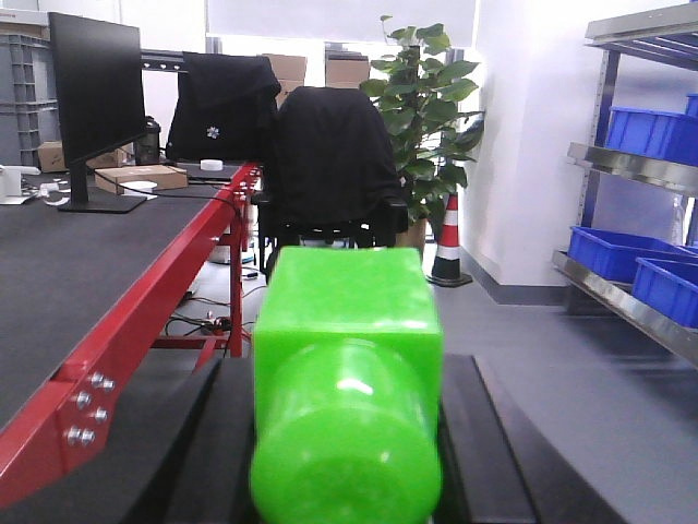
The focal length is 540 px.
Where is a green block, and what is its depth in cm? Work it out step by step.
Pixel: (349, 307)
Opposite edges: (254, 385), (440, 386)
Apparent size = √((440 - 254)² + (386 - 385)²) = 186 px
Real size ≈ 3.1 cm
Depth = focal length · real size / apparent size = 540 · 3.1 / 186 = 9.0 cm
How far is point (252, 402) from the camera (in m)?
0.096
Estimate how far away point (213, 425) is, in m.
0.093
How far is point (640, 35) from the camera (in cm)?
210.1
